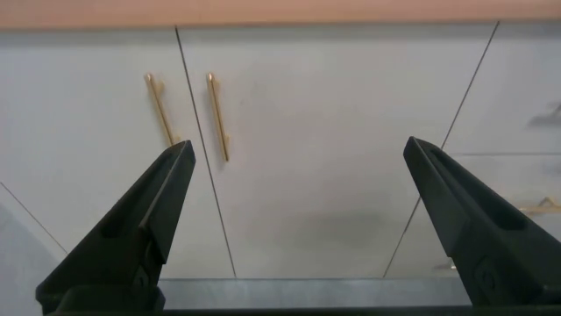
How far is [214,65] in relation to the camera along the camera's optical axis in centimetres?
36.1

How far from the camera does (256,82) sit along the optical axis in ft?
1.24

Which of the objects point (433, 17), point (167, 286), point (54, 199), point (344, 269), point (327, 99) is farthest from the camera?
point (167, 286)

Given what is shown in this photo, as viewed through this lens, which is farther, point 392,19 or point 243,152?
point 243,152

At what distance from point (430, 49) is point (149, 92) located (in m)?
0.37

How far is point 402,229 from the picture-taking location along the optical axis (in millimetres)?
611

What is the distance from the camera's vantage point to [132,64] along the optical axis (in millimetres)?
361

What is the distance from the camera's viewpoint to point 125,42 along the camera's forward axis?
1.121 feet

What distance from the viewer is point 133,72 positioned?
36.9cm

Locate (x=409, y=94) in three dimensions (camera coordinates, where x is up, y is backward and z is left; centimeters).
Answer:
(8.9, -39.0, -18.0)

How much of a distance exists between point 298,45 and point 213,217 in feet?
1.27

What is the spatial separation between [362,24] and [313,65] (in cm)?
7.2

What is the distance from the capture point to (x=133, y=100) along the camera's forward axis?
397mm

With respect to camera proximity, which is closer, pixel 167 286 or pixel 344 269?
pixel 344 269

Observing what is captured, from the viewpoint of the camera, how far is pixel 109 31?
33.2 centimetres

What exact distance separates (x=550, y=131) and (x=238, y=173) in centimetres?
50.0

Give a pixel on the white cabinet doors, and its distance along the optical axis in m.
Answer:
(307, 175), 0.500 m

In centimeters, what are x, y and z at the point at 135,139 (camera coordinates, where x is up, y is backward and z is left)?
(3.1, -44.7, 22.5)
